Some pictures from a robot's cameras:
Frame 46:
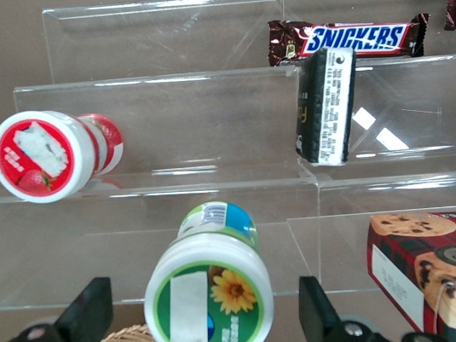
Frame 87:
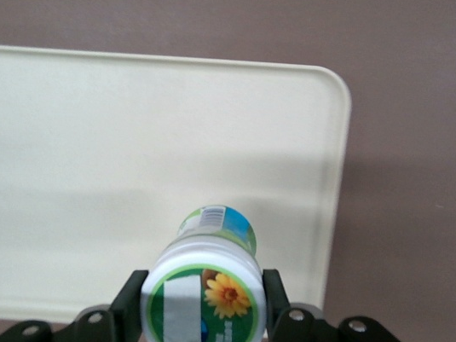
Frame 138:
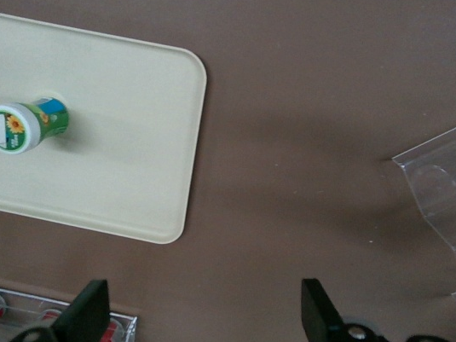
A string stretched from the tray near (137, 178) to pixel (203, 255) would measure 15.0 cm.
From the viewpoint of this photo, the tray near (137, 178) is 44.9 cm away.
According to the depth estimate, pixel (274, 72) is 39.1 cm from the camera.
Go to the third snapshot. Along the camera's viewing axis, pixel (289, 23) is 37.1 cm out.
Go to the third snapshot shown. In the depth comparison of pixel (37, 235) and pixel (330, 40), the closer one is pixel (330, 40).
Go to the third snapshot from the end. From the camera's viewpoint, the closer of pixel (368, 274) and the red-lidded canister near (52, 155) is the red-lidded canister near (52, 155).
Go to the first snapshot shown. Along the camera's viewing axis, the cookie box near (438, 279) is 14.0 cm out.
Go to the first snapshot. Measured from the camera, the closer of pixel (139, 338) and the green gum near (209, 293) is the green gum near (209, 293).
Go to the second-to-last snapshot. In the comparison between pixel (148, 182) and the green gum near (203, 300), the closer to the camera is the green gum near (203, 300).
